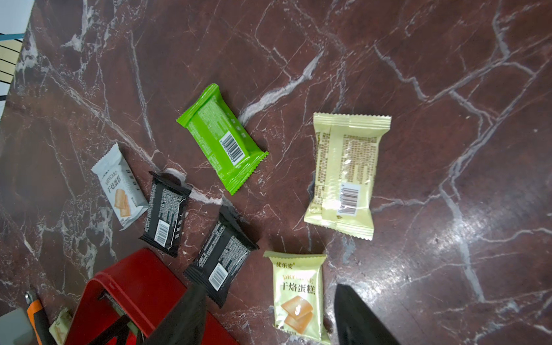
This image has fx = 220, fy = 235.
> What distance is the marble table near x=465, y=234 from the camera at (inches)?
It's roughly 6.5 inches from the lens.
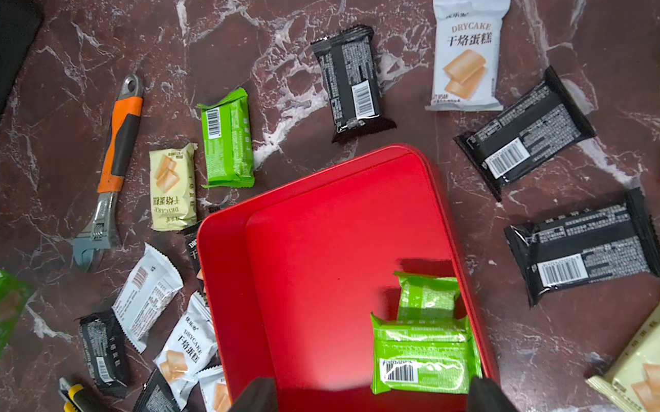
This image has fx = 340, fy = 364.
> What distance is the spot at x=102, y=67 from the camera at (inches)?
It's roughly 16.3 inches from the lens.
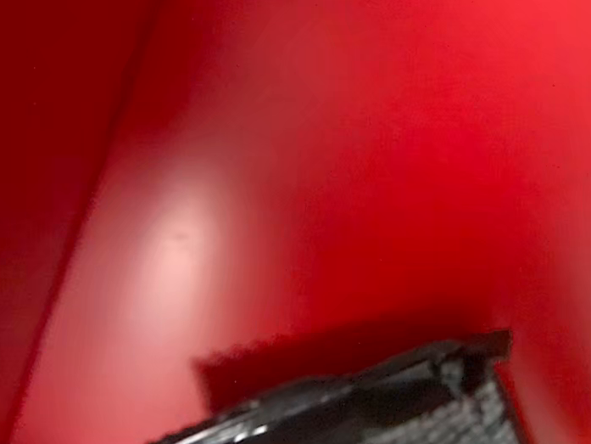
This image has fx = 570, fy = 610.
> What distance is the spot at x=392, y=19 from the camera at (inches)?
It's roughly 2.9 inches from the lens.
